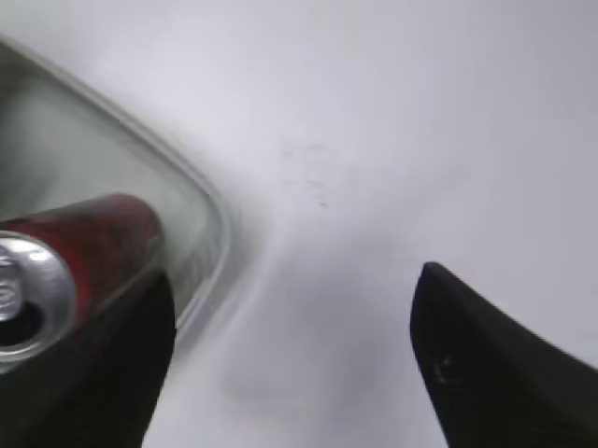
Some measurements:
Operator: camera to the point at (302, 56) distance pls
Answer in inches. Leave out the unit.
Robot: 13.5
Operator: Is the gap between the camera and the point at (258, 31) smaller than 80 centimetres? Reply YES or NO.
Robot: YES
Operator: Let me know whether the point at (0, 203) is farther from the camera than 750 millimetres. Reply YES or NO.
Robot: NO
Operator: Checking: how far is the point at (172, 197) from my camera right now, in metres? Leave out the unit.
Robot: 0.342
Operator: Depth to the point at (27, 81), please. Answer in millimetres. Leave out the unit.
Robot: 323
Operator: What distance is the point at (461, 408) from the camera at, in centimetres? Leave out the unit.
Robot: 9.5
